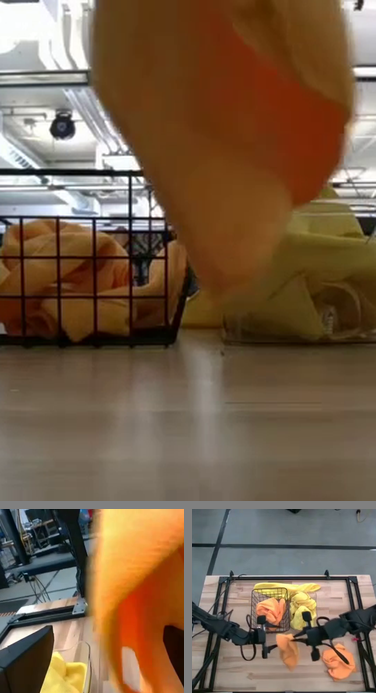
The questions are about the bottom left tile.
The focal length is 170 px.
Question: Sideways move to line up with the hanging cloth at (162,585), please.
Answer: Right 0.030 m.

